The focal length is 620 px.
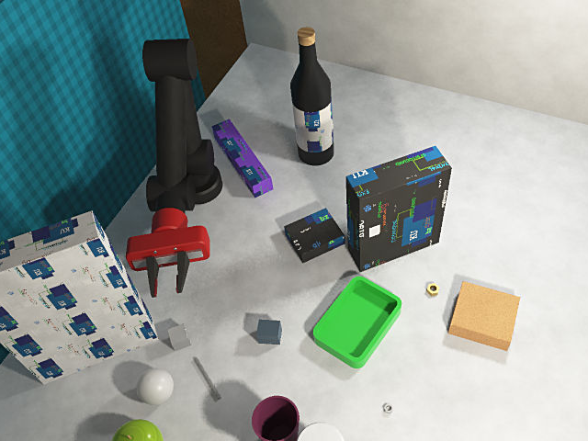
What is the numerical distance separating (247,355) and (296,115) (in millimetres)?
460

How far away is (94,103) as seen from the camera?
1.404 m

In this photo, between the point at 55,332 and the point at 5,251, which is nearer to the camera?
the point at 5,251

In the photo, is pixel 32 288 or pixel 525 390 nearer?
pixel 32 288

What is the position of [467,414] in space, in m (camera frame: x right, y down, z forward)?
(0.268, 0.301, 0.953)

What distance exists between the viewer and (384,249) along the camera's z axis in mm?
1094

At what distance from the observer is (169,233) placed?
3.544 feet

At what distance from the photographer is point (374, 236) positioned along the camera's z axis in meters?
1.050

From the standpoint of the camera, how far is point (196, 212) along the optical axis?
1241mm

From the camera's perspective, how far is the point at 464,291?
1043 millimetres

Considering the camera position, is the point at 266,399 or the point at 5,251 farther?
the point at 266,399

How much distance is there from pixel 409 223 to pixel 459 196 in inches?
8.02

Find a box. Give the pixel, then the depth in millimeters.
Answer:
(484, 315), 1013 millimeters

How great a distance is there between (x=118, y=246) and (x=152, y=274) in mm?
195

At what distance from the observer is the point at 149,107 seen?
1.597 metres

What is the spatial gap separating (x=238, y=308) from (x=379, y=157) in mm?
438

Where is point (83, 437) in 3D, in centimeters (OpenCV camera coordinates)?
(-32.8, 33.8, 98.9)

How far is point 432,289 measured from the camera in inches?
42.90
